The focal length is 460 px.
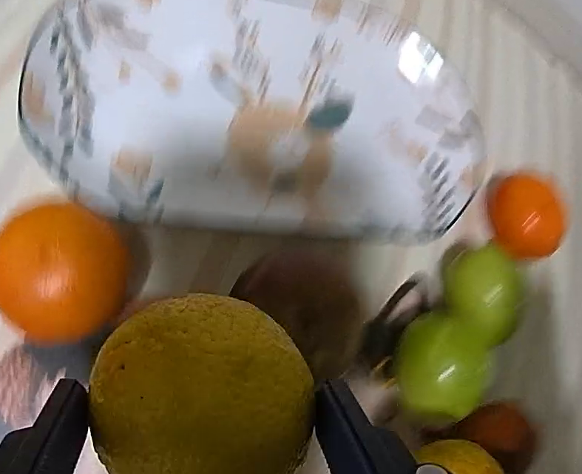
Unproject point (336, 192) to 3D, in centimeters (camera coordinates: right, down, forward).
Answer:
(2.6, -2.5, 25.6)

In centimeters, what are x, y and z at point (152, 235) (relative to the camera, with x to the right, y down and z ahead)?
(-7.0, -0.1, 22.4)

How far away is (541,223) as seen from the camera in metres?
0.278

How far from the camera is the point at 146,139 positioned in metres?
0.228

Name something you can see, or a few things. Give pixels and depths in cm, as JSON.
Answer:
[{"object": "oval patterned plate", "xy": [189, 15], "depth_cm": 25.2}, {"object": "yellow-green citrus fruit", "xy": [200, 404], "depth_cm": 9.4}]

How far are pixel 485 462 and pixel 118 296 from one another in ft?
0.592

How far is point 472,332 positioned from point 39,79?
0.260 meters

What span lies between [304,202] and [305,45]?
0.114 meters

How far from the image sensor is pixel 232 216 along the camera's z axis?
0.214 meters

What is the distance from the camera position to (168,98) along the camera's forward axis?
23.9cm

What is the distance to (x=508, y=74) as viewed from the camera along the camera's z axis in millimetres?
373

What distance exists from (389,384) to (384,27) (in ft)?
0.764

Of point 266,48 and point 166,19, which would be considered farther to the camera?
point 266,48

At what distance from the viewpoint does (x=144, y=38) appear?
0.793 feet

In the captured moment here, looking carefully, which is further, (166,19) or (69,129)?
(166,19)

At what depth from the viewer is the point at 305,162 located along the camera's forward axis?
0.258 metres

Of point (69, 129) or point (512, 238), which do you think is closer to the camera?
point (69, 129)

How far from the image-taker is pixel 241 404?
0.096 m
